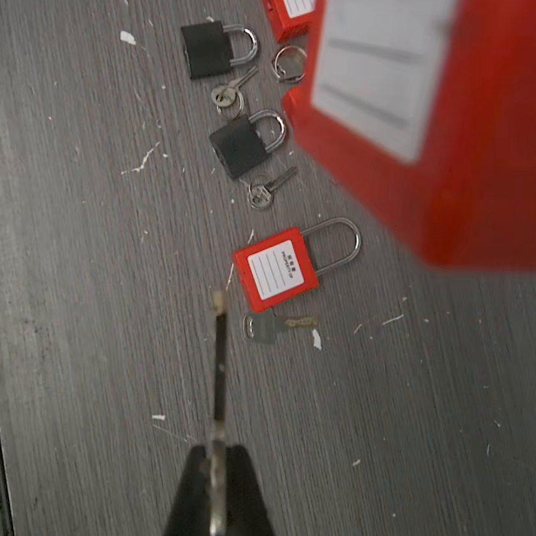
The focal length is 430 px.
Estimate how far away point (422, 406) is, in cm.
30.4
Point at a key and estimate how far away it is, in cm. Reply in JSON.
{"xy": [264, 326], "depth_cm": 29.2}
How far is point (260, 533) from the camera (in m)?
0.066
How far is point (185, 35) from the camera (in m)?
0.288
